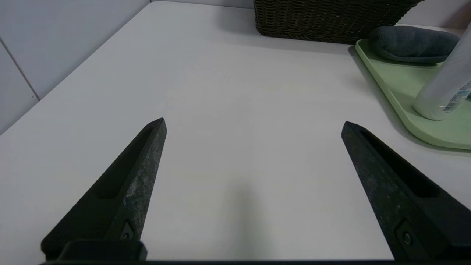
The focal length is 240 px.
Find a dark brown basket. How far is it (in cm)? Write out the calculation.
Pixel: (339, 21)
Edge pixels: (255, 22), (396, 22)
Apparent size = 396 - 255 = 141 px
Real size: about 23.9 cm
Distance = focal length * real size / apparent size = 240 * 23.9 / 141 = 40.7 cm
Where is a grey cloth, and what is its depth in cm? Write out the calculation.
Pixel: (403, 43)
Edge pixels: (412, 62), (415, 27)
Apparent size = sqrt((415 - 412)^2 + (62 - 27)^2) = 35 px
Real size: about 5.3 cm
Distance = focal length * real size / apparent size = 240 * 5.3 / 35 = 36.3 cm
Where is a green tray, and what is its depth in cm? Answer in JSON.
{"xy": [401, 77], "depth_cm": 35.9}
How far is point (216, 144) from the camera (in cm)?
23.9
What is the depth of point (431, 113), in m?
0.281
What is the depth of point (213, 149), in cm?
23.3
